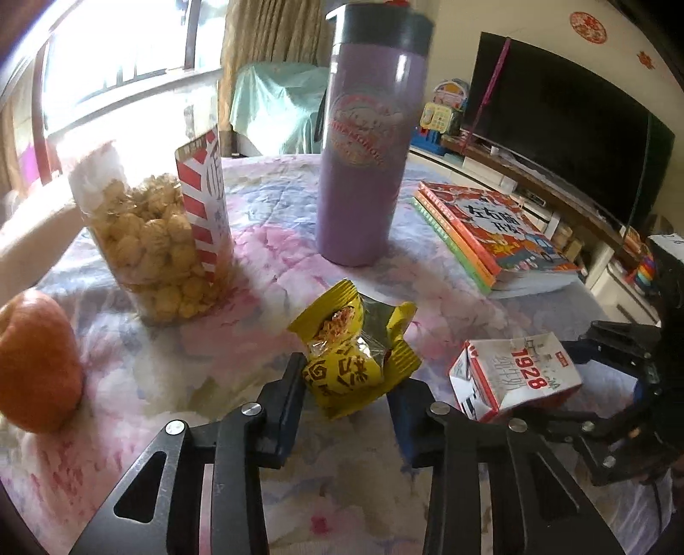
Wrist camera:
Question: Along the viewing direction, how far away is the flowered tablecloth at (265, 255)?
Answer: Approx. 16.3 centimetres

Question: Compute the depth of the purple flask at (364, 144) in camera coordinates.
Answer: Approx. 10.5 centimetres

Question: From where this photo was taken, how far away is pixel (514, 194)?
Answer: Approx. 101.8 centimetres

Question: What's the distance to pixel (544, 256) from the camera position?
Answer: Approx. 17.5 centimetres

